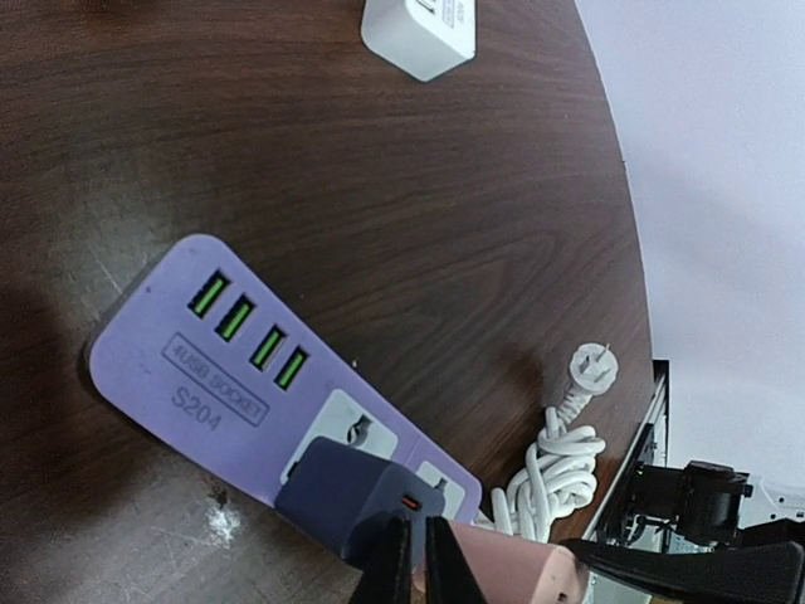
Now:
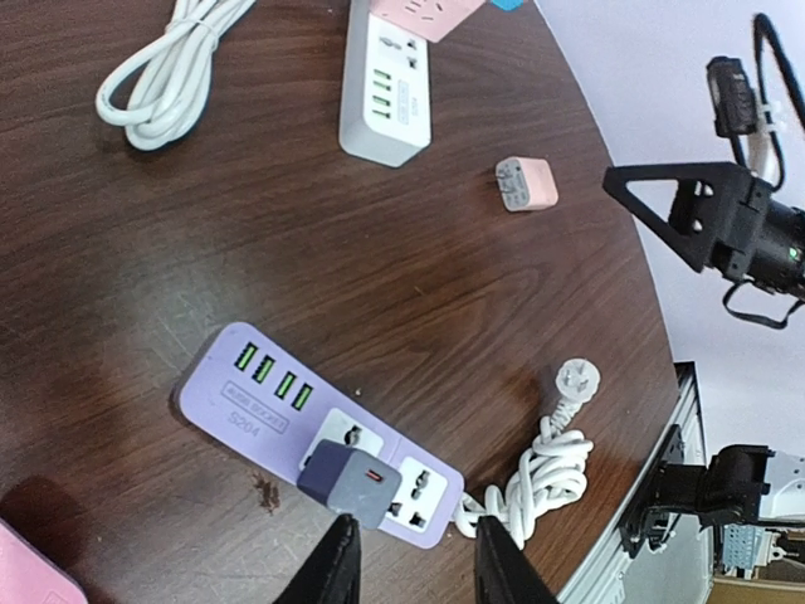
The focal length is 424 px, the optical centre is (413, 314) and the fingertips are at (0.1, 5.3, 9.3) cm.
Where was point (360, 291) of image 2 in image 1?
[369, 224]
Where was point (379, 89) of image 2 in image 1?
out of view
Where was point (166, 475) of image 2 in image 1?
[70, 477]
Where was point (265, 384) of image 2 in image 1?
[236, 344]
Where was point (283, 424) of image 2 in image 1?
[260, 411]
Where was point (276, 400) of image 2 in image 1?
[251, 371]
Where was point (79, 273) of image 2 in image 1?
out of view
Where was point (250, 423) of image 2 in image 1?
[207, 407]
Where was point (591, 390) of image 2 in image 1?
[608, 381]
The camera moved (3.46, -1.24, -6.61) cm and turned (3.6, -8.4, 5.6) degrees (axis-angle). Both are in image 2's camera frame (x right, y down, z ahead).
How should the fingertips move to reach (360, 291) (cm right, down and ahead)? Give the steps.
In image 1: (369, 224)
Lens distortion: small
Corrected for the turn = (369, 224) rotated by (-3.6, 8.4, -5.6) degrees = (424, 254)
Shift in x = 424 − 360 = 64 px
Pixels from centre = 424 − 413 = 11 px
Depth = (focal length × move right − pixels from centre × move ahead) ÷ shift = (424 × 3.46 − 11 × (-6.61)) ÷ 64 = (1467.04 − (-72.71)) ÷ 64 = 1539.75 ÷ 64 = 24.1 cm
Right of the camera = (x − centre x) × depth ÷ focal length = (360 − 413) × 24.1 ÷ 424 = -3.0 cm
Down from the camera = (y − centre y) × depth ÷ focal length = (291 − 314) × 24.1 ÷ 424 = -1.3 cm
From the fingertips = (right, down, depth) − fingertips = (-3.0, -1.3, 24.1) − (0.1, 5.3, 9.3) = (-3.1, -6.6, 14.8) cm
Between the fingers? no
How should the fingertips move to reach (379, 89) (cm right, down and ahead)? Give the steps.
In image 1: out of view, so can't triangulate
Estimated depth ≈ 23.2 cm
Right of the camera ≈ -2.1 cm
Down from the camera ≈ -13.6 cm
From the fingertips = (right, down, depth) − fingertips = (-2.1, -13.6, 23.2) − (0.1, 5.3, 9.3) = (-2.2, -18.9, 13.9) cm
Between the fingers? no
